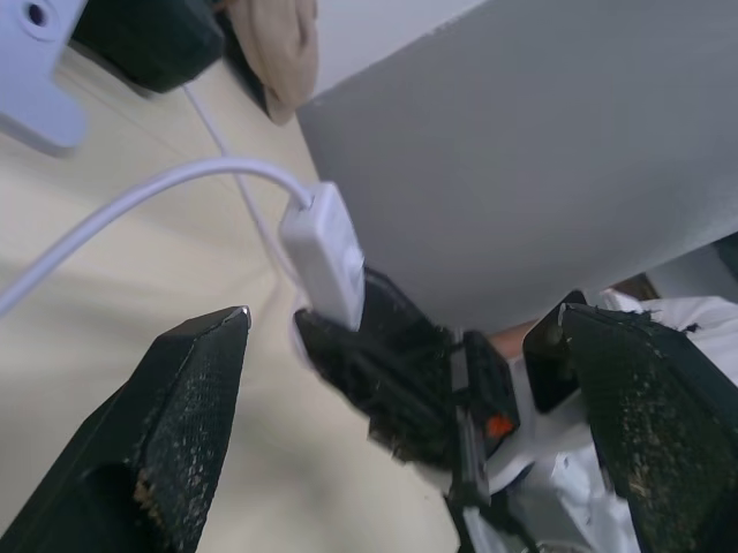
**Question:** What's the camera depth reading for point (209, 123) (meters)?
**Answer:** 0.398

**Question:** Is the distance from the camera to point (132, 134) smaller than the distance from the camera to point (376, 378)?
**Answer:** No

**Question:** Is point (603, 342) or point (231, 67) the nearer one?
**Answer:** point (603, 342)

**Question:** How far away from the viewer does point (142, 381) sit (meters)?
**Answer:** 0.067

